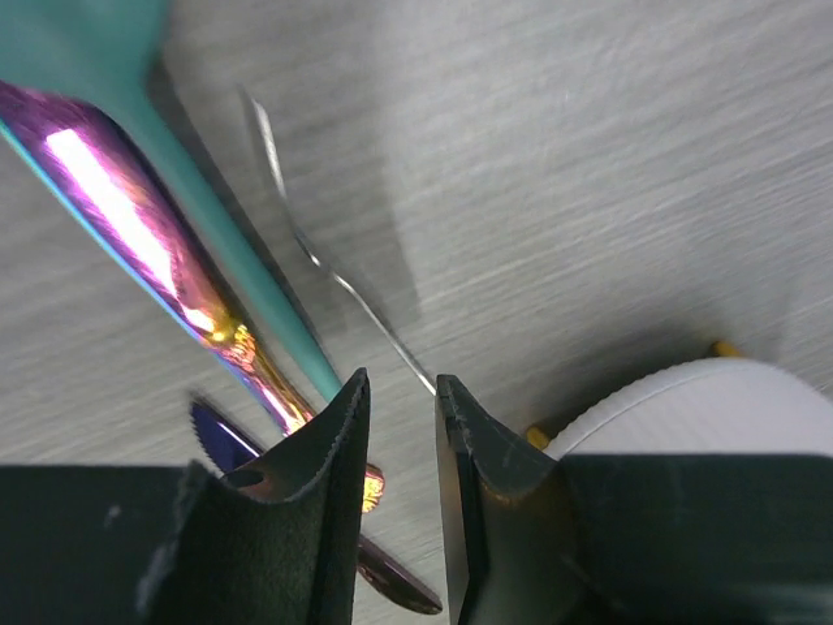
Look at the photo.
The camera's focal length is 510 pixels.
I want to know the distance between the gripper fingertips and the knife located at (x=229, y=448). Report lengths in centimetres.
~7.1 cm
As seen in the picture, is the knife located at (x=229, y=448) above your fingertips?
no
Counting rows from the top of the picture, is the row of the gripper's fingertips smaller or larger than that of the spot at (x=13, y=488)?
smaller
